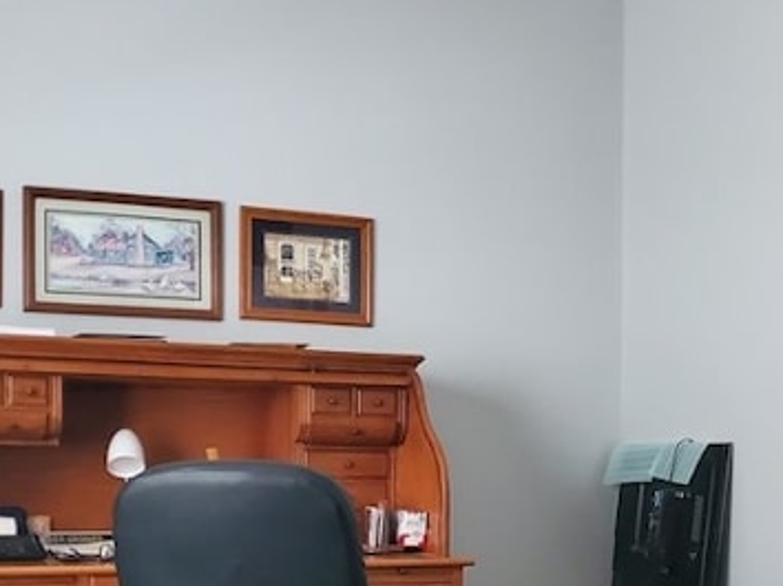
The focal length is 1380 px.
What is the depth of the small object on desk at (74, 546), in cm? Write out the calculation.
Edges: (44, 546), (114, 546)
True size ≈ 19.0 cm
Size in pixels = 114 − 44 = 70 px
Distance from the camera = focal length × true size / size in pixels = 1380 × 19.0 / 70 = 374.6 cm
